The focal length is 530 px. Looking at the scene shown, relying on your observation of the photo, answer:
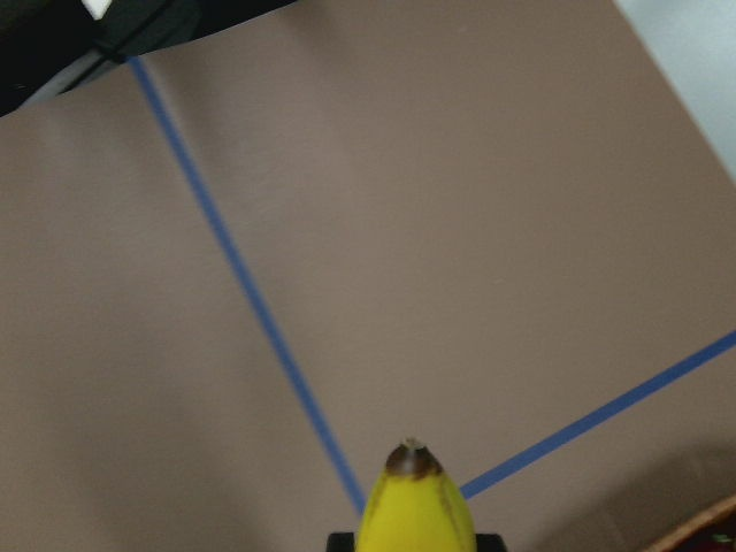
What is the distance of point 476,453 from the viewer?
0.407m

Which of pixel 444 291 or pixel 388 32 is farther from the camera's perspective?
pixel 388 32

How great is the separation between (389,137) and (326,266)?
4.74 inches

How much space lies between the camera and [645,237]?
1.442ft

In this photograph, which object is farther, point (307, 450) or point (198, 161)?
point (198, 161)

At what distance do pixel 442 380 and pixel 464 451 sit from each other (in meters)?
0.056

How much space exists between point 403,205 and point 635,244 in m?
0.195

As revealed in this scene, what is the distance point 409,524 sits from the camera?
0.409 ft

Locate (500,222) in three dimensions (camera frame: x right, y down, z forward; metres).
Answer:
(0.109, -0.042, 0.435)

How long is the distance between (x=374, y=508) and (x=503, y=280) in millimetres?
319

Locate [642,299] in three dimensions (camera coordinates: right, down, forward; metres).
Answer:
(0.223, 0.021, 0.431)

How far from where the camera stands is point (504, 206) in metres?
0.437

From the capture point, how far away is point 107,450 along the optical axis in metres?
0.395

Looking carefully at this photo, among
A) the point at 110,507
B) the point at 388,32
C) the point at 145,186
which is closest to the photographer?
the point at 110,507

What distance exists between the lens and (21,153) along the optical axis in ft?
1.392

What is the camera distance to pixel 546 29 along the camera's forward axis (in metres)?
0.465

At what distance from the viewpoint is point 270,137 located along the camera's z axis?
436 mm

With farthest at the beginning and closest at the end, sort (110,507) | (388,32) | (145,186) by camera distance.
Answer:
(388,32), (145,186), (110,507)

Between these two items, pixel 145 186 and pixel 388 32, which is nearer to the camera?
pixel 145 186

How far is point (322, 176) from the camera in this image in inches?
17.06

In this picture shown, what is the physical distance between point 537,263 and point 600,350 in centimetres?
8.5

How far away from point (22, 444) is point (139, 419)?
0.285 feet

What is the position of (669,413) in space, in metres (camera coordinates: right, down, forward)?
(0.239, 0.111, 0.420)
